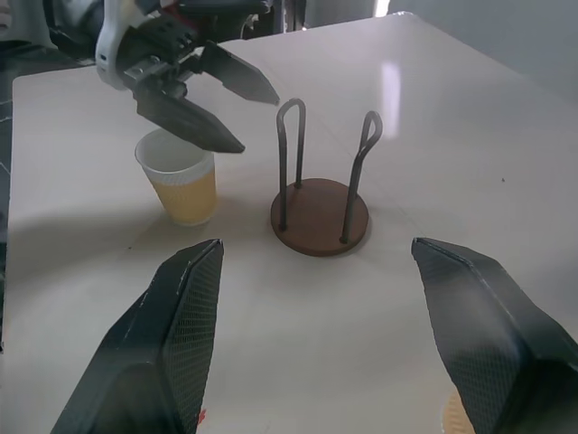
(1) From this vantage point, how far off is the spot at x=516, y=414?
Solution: 62 mm
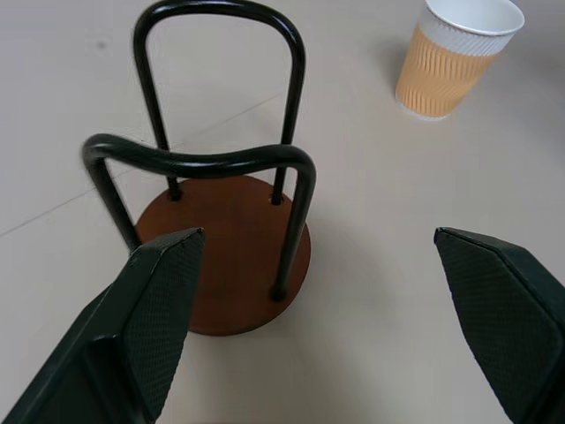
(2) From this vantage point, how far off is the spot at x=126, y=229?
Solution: 123 mm
